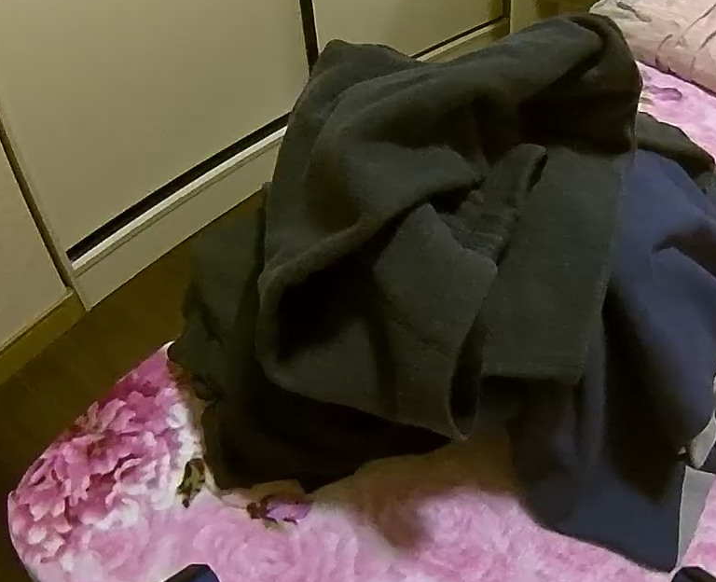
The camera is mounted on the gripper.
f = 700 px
The camera is separated from the point at (571, 410) by 42.4cm.
The distance between the lens and the point at (447, 481) is 48.7cm.
The distance from the point at (571, 410) to the point at (447, 481) is 11.4cm.
The point at (606, 332) has a depth from the camera of 43.6cm.
Relative to the camera, the point at (630, 495) sits at a depth of 45.4cm.
The camera's distance to the point at (460, 395) comes out to 38.7cm.
